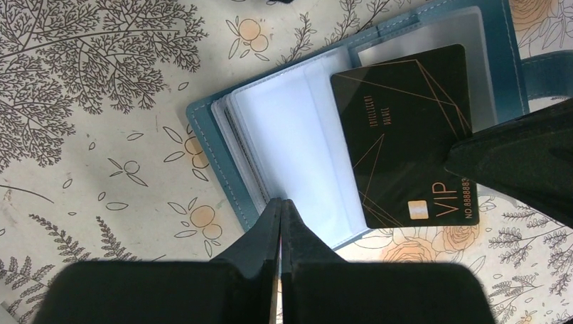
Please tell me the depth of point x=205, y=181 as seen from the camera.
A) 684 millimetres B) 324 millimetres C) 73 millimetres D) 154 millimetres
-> D
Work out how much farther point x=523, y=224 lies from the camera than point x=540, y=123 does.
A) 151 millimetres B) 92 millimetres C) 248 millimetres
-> B
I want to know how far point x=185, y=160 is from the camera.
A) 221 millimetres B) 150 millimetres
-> B
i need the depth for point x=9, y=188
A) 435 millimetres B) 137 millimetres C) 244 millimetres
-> B
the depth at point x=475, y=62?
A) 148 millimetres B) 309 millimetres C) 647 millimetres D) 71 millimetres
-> A
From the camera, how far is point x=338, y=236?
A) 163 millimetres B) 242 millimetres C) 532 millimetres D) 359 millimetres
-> A
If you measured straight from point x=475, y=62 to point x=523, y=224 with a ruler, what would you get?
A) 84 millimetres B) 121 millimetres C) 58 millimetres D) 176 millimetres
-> B
